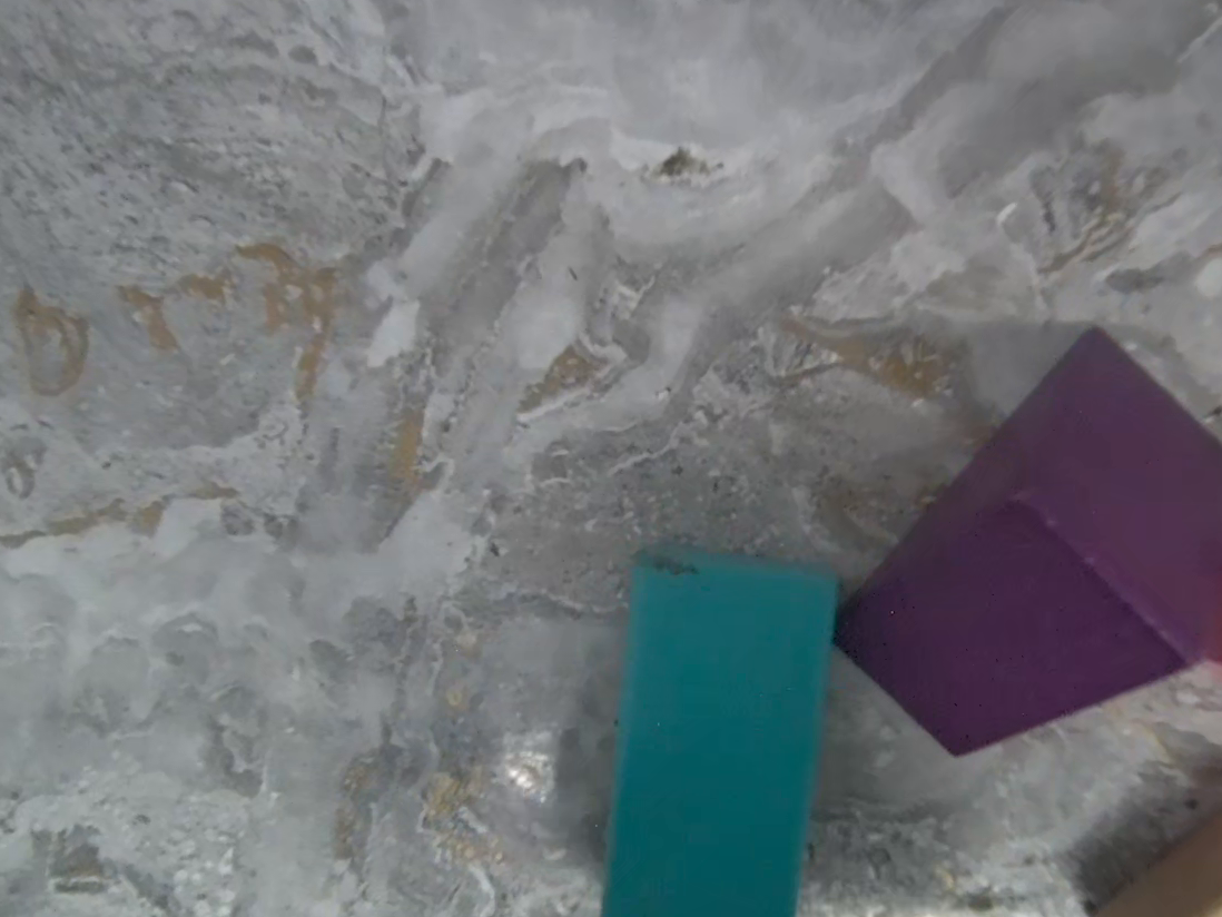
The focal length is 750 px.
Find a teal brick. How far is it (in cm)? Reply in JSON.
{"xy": [707, 766], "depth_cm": 10.7}
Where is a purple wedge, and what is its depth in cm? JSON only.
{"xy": [1040, 560], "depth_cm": 9.0}
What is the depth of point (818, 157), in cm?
11.2
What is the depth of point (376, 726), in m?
0.13
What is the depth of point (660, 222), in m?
0.12
